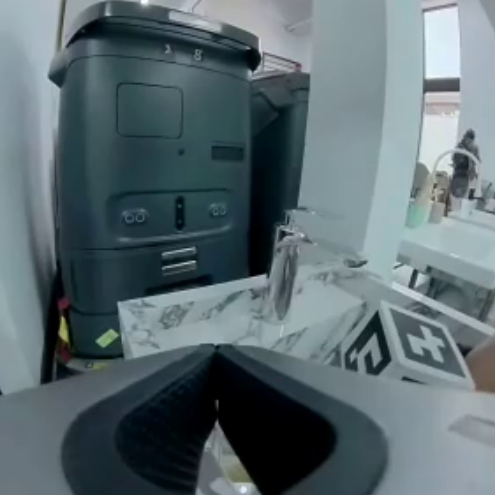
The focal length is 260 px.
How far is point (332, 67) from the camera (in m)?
0.604
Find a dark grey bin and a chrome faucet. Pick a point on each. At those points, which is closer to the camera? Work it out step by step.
Dark grey bin: pixel (166, 159), depth ≈ 62.6 cm
Chrome faucet: pixel (282, 275), depth ≈ 36.9 cm
Comparison: 36.9 < 62.6
Closer: chrome faucet
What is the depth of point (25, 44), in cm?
58.4
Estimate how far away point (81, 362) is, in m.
0.661
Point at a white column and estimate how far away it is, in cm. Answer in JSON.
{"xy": [356, 36], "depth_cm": 52.0}
